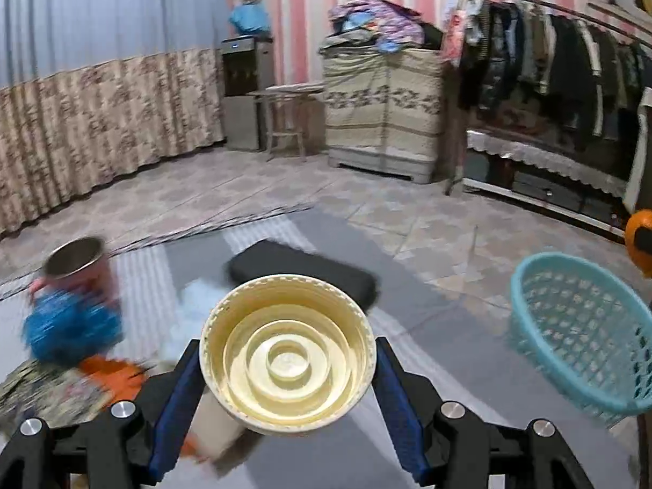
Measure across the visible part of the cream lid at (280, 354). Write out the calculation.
True span ≈ 5.8 cm
Edges: (200, 354), (375, 354)
Span in pixels = 375 - 200 = 175 px
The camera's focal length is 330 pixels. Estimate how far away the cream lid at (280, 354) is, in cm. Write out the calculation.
Depth = focal length × true span / span in pixels = 330 × 5.8 / 175 = 10.9 cm
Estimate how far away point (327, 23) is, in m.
2.13
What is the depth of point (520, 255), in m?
1.25
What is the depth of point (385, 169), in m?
2.06
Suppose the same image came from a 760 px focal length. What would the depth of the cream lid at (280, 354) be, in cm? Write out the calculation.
Depth = focal length × true span / span in pixels = 760 × 5.8 / 175 = 25.2 cm
